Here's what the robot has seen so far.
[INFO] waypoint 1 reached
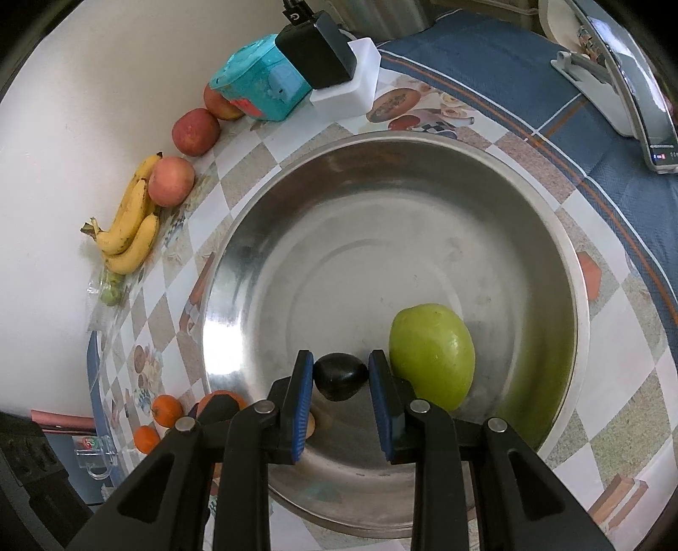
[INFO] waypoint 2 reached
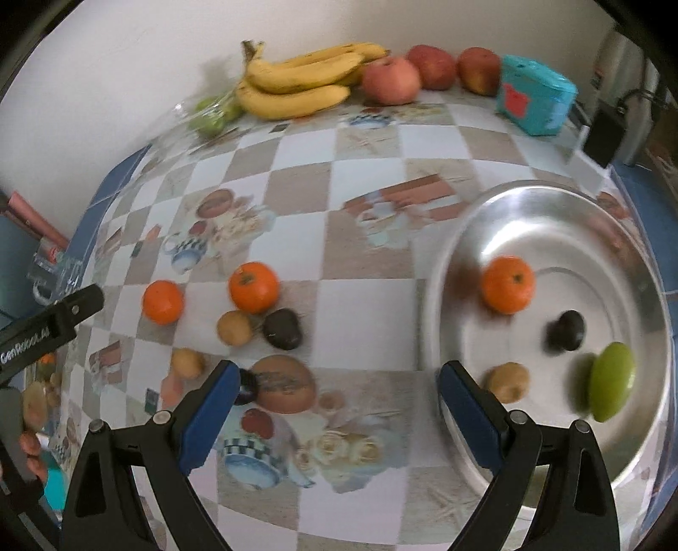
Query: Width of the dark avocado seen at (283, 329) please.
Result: 2.6 centimeters, roughly.
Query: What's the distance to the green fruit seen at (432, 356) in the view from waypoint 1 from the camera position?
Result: 9.8 centimeters, roughly.
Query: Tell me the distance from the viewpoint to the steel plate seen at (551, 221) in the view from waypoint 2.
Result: Approximately 14.9 centimeters.
